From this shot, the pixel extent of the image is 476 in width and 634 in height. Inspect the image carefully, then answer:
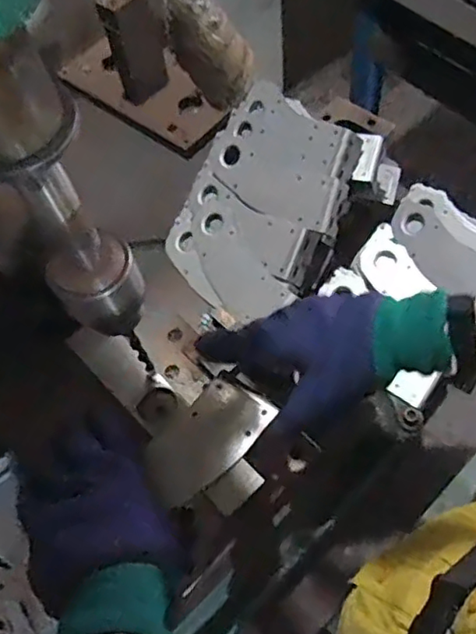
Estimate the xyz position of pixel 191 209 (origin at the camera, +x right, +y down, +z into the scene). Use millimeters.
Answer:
(-55, -133, 720)

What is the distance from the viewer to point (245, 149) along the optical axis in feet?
2.293

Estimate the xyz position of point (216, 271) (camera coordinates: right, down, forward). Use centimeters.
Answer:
(-2.3, -5.4, 68.2)

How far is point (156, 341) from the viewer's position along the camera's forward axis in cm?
65.5

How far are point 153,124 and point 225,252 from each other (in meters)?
0.340

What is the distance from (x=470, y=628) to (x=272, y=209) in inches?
18.46

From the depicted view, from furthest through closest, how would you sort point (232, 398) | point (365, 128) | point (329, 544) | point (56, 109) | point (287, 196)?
point (365, 128), point (287, 196), point (329, 544), point (232, 398), point (56, 109)

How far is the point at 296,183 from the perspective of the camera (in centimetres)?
65.4

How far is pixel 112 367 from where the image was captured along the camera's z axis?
53.1 cm

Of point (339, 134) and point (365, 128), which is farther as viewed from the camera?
point (365, 128)

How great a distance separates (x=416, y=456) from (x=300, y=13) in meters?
1.429

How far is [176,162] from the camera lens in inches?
34.87

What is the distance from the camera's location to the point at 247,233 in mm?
673

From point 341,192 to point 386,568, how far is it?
1.267 feet

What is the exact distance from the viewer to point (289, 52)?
1733mm

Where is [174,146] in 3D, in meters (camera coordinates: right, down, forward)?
(-0.094, -0.258, 0.889)

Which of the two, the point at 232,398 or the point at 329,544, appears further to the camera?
the point at 329,544

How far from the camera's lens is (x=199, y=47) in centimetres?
36.0

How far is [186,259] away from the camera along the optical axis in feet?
2.302

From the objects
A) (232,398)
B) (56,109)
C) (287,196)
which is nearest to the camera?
(56,109)

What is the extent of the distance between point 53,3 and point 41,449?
109.0 cm

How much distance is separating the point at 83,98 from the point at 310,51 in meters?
1.011

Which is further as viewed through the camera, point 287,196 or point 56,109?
point 287,196
